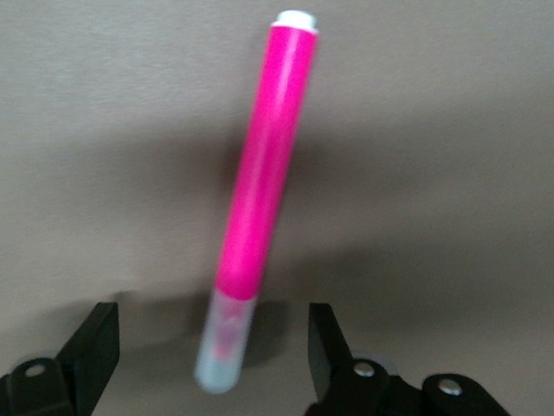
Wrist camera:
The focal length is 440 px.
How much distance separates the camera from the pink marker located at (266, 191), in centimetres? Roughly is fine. approximately 14 centimetres
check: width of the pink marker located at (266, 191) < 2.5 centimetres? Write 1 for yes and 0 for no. 1
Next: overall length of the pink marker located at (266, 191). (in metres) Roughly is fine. approximately 0.13 metres
